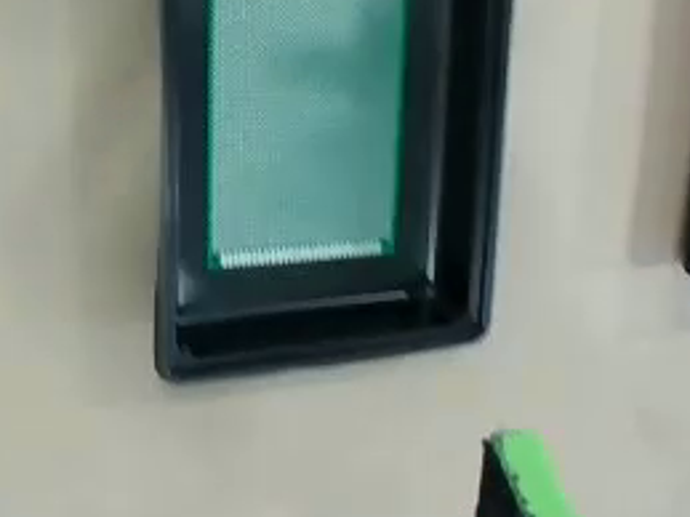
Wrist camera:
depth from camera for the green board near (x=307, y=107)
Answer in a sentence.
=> From where the picture was taken, the green board near (x=307, y=107) is about 14.4 inches away.
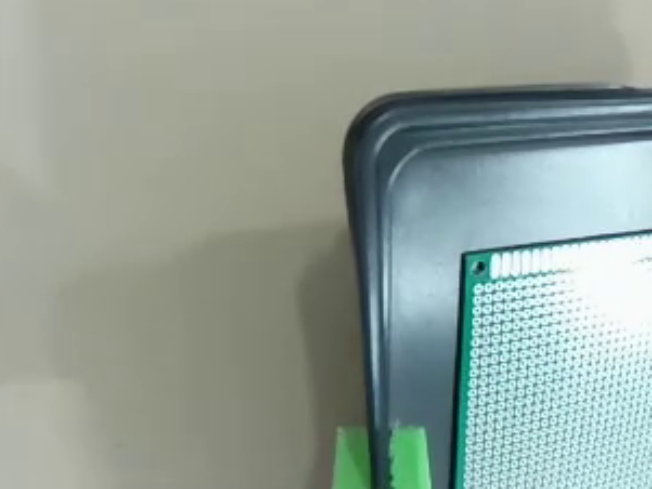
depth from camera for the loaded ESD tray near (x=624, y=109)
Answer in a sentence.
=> From where the picture was taken, the loaded ESD tray near (x=624, y=109) is about 4.5 inches away.
